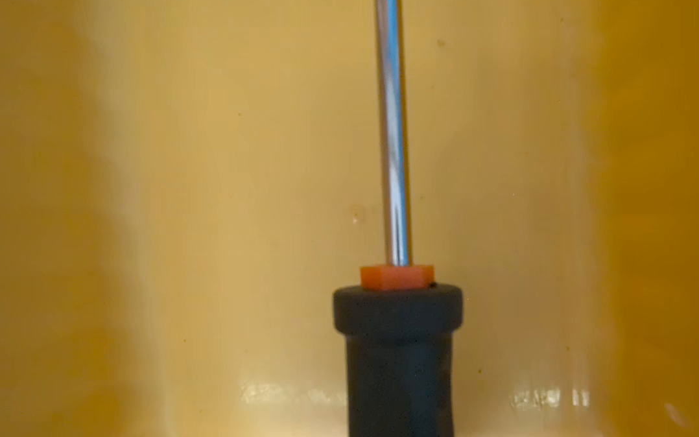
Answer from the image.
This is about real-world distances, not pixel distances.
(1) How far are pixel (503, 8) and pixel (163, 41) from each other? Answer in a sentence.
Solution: Measured point to point, pixel (503, 8) and pixel (163, 41) are 9.8 centimetres apart.
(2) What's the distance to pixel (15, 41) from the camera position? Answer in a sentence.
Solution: By my estimate, pixel (15, 41) is 12.1 centimetres from the camera.
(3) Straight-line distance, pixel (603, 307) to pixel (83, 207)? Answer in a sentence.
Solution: As the crow flies, pixel (603, 307) to pixel (83, 207) is 14.4 centimetres.
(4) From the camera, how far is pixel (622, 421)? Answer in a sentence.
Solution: The depth of pixel (622, 421) is 10.8 centimetres.
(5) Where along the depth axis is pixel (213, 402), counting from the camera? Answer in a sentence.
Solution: Seen from the camera, pixel (213, 402) lies at a depth of 13.5 centimetres.
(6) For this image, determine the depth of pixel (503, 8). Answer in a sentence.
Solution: The z-distance from the camera to pixel (503, 8) is 12.3 centimetres.
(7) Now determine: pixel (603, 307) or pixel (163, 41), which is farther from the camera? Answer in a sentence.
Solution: Of the pair pixel (603, 307) and pixel (163, 41), the one farther out is pixel (163, 41).
